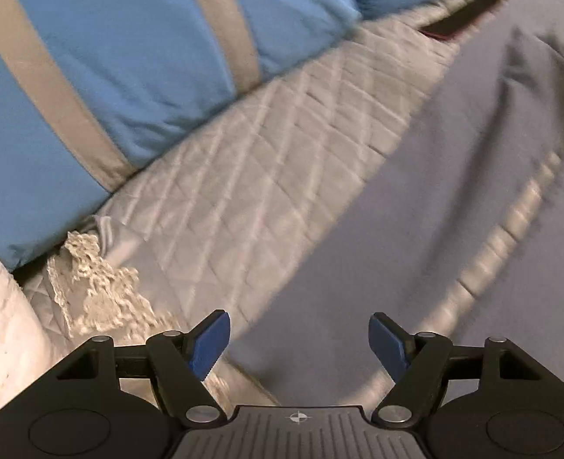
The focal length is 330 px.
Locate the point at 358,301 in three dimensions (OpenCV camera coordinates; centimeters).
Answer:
(6.0, 5.6, 24.5)

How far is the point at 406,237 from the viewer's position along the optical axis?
0.26 metres

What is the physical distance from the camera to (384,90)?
0.34 meters

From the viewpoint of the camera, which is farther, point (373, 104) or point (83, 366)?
point (373, 104)

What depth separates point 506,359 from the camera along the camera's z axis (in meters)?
0.07

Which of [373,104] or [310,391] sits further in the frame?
[373,104]

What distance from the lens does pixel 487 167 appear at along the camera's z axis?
259mm

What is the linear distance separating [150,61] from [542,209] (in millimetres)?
419

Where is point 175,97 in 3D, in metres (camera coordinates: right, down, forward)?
(-0.125, -0.153, 0.343)

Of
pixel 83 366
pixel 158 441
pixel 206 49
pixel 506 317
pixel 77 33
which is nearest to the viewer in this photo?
pixel 158 441

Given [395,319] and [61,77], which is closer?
[395,319]

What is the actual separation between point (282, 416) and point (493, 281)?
22.9cm

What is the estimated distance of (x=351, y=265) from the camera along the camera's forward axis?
0.861 ft

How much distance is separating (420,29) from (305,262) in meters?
0.38

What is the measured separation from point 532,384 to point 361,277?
201mm

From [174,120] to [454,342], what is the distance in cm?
36.8

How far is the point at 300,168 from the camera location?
33.1 centimetres

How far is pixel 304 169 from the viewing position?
329 millimetres

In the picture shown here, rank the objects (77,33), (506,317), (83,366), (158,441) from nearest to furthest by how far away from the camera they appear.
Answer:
1. (158,441)
2. (83,366)
3. (506,317)
4. (77,33)

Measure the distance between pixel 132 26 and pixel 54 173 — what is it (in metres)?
0.18

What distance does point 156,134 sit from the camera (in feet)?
1.18

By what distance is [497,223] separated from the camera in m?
0.23

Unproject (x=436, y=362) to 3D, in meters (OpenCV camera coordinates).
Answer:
(0.043, 0.037, 0.079)
